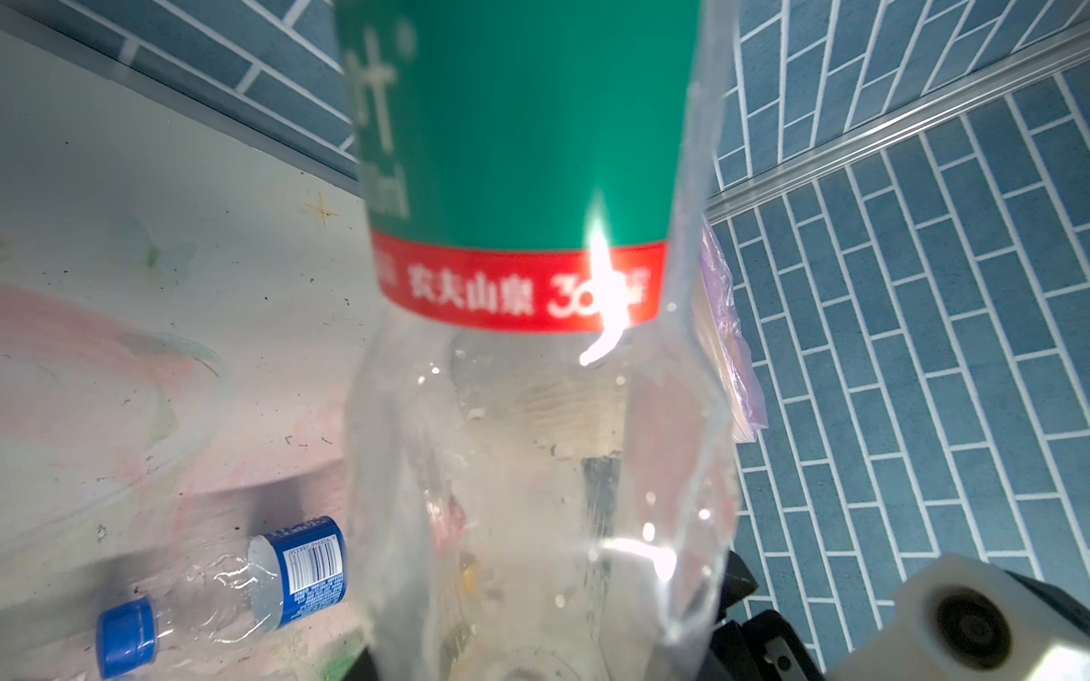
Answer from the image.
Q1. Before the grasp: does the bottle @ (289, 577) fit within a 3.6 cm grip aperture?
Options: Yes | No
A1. No

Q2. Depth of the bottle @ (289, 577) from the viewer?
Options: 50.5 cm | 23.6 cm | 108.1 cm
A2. 23.6 cm

